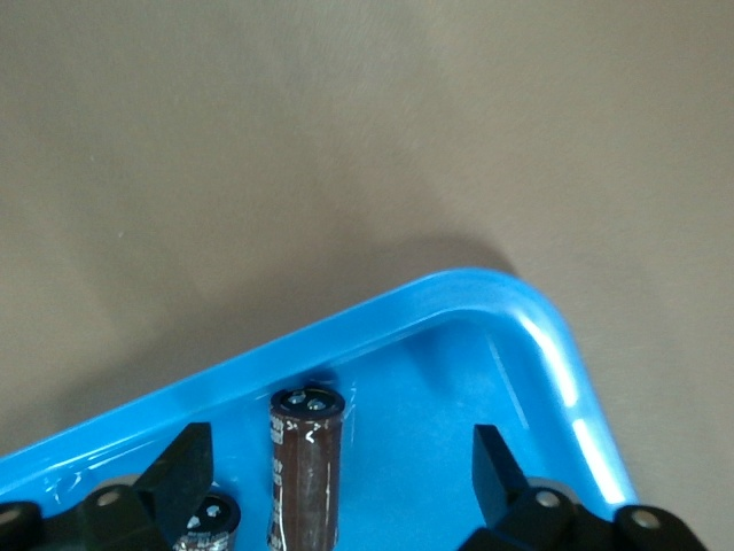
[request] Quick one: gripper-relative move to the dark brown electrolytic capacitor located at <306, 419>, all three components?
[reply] 13 mm left / 12 mm up / 2 mm back.
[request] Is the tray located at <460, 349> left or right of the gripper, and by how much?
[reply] 46 mm right.
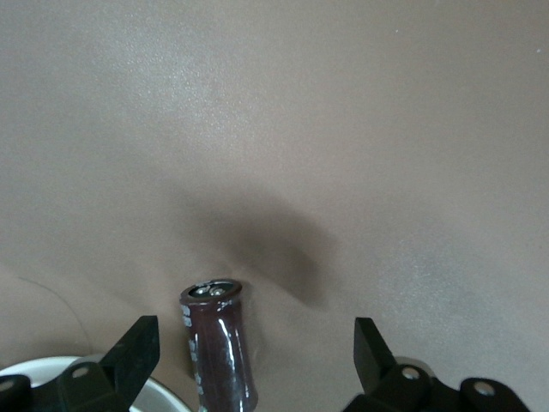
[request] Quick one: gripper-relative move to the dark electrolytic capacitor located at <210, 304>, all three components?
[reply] 19 mm left / 22 mm up / 15 mm back.
